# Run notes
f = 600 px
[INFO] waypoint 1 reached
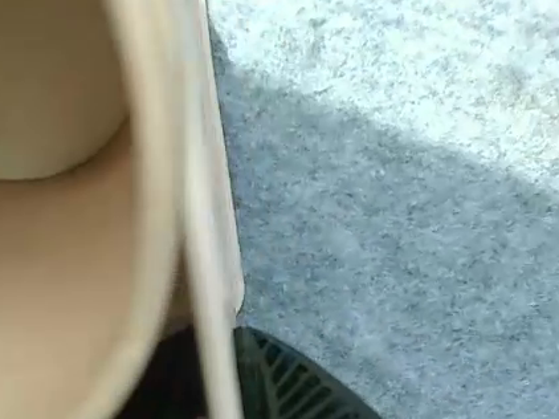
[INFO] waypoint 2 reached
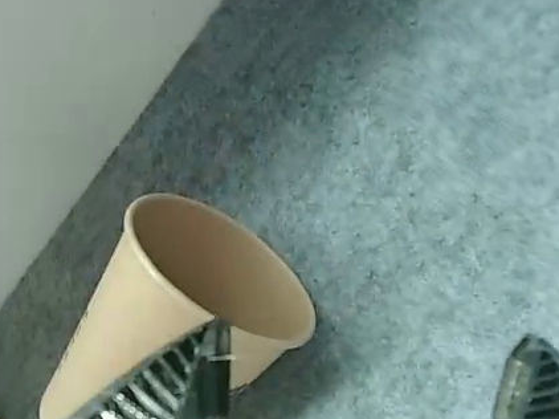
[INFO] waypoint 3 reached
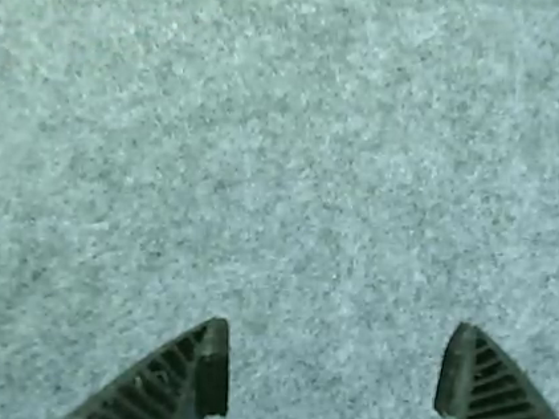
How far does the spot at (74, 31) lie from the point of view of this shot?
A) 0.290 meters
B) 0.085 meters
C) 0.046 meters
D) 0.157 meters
D
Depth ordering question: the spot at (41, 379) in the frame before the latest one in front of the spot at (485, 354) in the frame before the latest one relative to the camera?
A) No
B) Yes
A
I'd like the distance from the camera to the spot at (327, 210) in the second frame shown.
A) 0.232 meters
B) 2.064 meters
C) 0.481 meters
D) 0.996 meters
A
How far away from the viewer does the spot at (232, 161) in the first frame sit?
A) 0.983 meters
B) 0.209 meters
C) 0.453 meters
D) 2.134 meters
B
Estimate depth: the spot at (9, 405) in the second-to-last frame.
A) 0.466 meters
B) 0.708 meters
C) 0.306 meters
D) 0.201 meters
C
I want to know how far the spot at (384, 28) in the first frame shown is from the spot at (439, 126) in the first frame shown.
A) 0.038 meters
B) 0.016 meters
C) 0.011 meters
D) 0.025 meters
A
